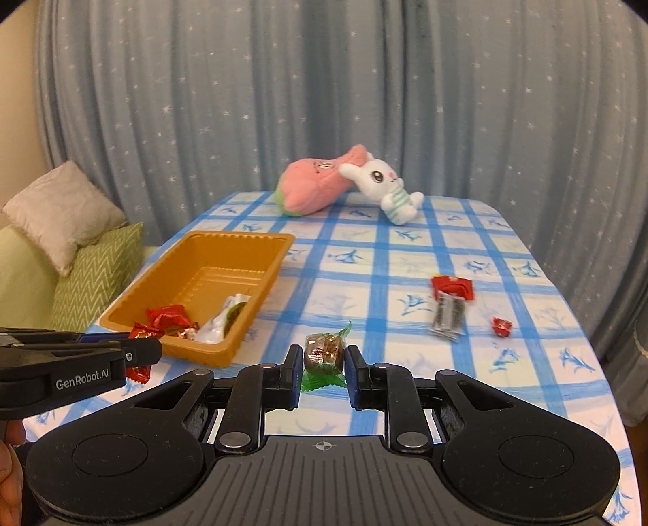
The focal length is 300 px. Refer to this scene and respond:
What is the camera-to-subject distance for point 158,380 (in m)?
0.326

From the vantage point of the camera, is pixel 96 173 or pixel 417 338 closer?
pixel 417 338

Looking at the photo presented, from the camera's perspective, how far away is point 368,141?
761 millimetres

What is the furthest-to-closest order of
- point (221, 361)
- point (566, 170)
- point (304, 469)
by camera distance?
point (566, 170) > point (221, 361) > point (304, 469)

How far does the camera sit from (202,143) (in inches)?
34.77

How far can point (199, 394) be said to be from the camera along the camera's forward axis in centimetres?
7.6

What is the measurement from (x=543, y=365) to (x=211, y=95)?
3.469ft

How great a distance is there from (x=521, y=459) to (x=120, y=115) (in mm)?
1333

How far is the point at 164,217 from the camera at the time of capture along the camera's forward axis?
111.6 cm

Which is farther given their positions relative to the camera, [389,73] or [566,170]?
[566,170]

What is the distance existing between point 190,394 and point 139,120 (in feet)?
4.001

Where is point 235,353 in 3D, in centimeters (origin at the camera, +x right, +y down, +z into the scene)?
(-11.0, 9.2, 36.6)

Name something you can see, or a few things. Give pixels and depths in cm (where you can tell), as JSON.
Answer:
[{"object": "small red candy", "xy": [501, 326], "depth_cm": 35.3}, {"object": "green-wrapped candy", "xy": [324, 351], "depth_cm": 13.5}, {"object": "tray", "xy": [259, 300]}, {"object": "red-and-silver bar packet", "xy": [448, 308], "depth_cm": 38.8}]

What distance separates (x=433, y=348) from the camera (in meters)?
0.359

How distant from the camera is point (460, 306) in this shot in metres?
0.394

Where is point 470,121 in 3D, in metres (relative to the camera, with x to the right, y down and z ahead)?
(0.432, -0.466, 0.723)

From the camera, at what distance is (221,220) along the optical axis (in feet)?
2.363

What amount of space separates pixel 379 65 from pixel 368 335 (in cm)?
68.3
